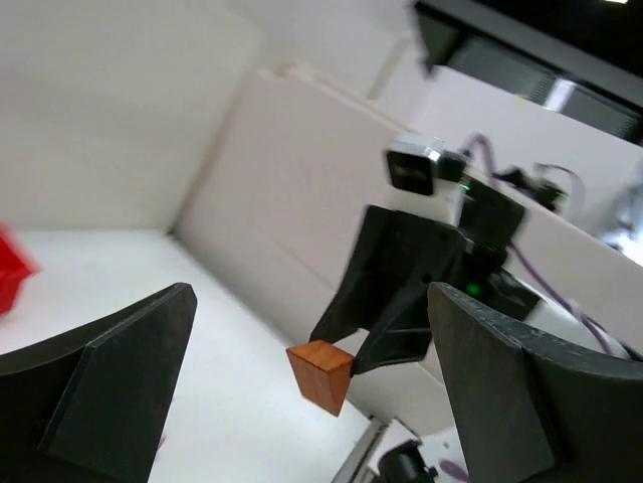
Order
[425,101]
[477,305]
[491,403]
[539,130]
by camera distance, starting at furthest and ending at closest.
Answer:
[425,101] > [539,130] > [477,305] > [491,403]

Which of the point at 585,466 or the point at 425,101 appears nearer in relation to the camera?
the point at 585,466

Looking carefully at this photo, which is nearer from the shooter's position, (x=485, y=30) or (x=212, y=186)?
(x=212, y=186)

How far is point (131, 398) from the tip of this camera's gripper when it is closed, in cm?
6.9

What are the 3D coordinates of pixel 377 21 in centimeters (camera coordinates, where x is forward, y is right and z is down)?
(126.6, 17.1, -73.1)

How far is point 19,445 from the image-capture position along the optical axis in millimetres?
67

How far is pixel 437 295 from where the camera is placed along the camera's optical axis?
141mm

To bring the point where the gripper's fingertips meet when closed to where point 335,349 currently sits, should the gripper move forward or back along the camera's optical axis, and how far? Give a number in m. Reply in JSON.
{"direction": "forward", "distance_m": 0.097}

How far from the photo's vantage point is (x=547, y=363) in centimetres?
7.2

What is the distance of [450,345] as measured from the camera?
125 millimetres

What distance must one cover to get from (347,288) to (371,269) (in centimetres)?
3.0

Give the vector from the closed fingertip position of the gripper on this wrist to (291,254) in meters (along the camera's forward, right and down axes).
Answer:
(0.787, -0.071, 0.000)

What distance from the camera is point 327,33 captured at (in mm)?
1094

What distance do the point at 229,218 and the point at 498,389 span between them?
3.150 feet

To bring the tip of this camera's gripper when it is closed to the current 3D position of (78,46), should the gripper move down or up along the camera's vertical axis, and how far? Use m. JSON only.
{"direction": "up", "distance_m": 0.330}

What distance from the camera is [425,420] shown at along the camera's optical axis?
0.830 m

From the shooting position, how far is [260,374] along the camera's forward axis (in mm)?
733

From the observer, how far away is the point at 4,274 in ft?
1.648

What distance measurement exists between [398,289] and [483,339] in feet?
0.660

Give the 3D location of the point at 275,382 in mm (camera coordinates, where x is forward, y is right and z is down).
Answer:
(740, -92, 255)

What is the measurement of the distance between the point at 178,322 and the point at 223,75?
0.875 m

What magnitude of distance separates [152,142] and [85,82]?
19.4cm

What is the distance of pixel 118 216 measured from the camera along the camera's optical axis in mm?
881

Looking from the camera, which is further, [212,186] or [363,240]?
[212,186]

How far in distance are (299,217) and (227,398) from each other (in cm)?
43.8

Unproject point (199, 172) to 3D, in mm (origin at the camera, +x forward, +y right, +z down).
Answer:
(1014, -323, -192)

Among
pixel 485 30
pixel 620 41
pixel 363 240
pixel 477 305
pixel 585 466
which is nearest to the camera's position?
pixel 585 466
